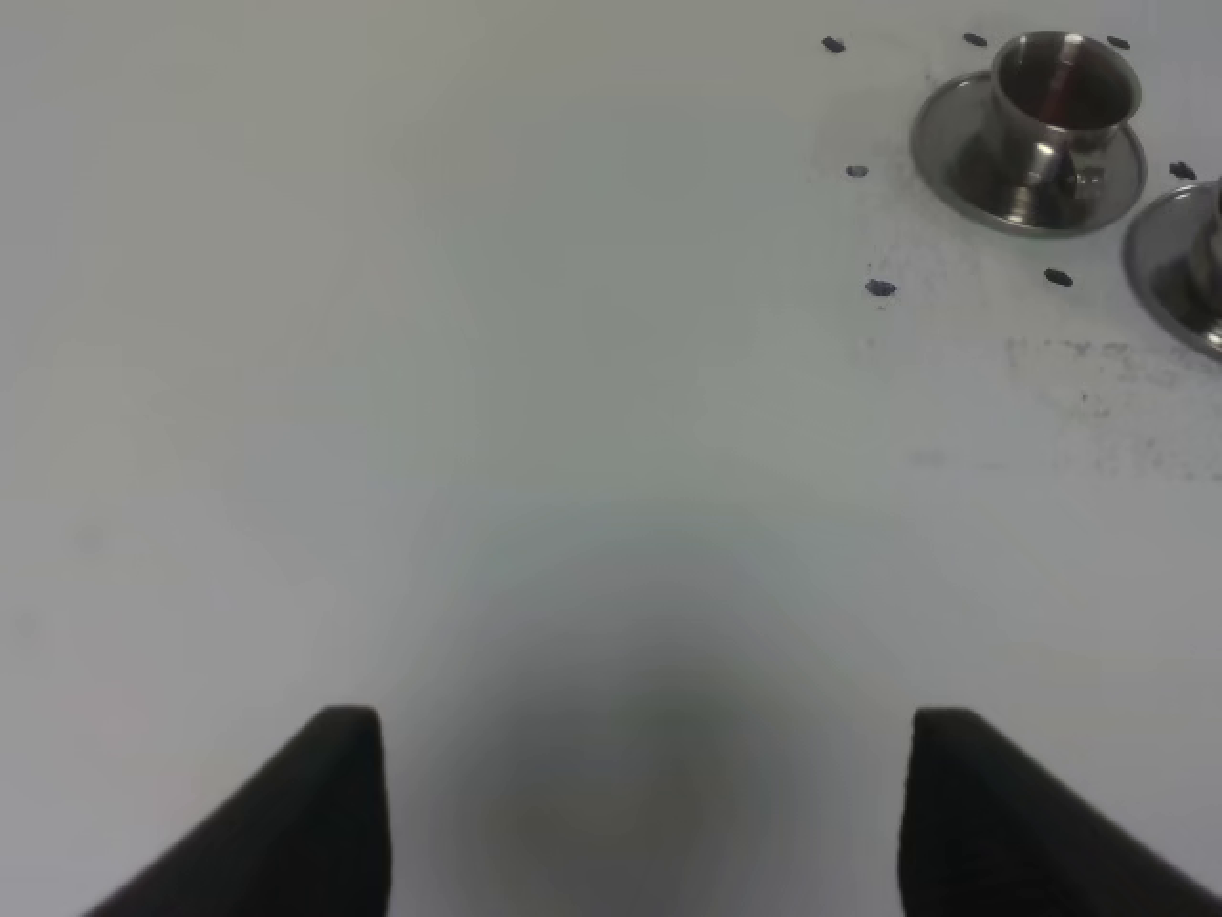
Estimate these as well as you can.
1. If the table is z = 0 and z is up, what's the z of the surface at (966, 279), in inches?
Measured up from the table, the surface at (966, 279) is at 0.0 inches.
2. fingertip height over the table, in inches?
The fingertips are 8.2 inches off the table.
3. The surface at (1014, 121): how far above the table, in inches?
Measured up from the table, the surface at (1014, 121) is at 1.4 inches.
